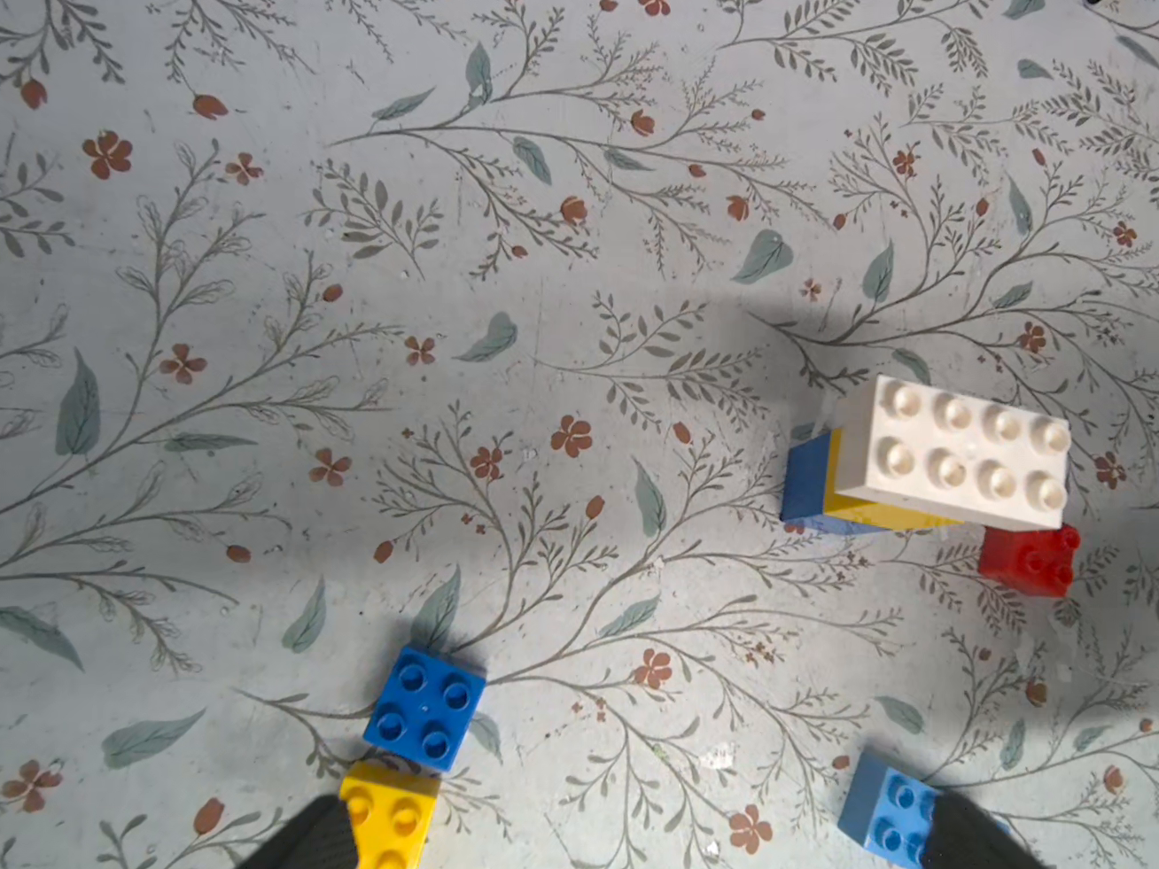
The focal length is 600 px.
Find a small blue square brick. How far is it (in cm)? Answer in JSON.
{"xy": [419, 725], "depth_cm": 20.7}
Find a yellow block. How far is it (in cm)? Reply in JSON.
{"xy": [390, 799], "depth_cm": 20.2}
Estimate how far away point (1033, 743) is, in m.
0.280
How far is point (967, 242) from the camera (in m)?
0.304
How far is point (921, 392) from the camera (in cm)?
17.8
